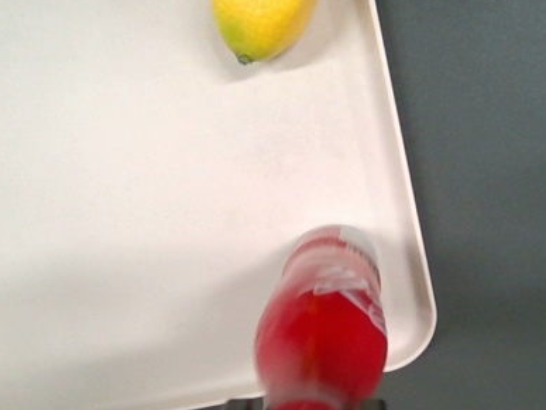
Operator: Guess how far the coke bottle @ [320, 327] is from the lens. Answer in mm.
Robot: approximately 165 millimetres
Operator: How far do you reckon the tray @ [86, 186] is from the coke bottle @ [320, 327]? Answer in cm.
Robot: approximately 20 centimetres
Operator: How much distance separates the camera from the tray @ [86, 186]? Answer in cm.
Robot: approximately 32 centimetres
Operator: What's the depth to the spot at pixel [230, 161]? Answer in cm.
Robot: approximately 30 centimetres
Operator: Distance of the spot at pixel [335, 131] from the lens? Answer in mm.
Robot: approximately 296 millimetres
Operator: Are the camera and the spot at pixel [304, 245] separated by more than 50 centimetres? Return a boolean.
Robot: false
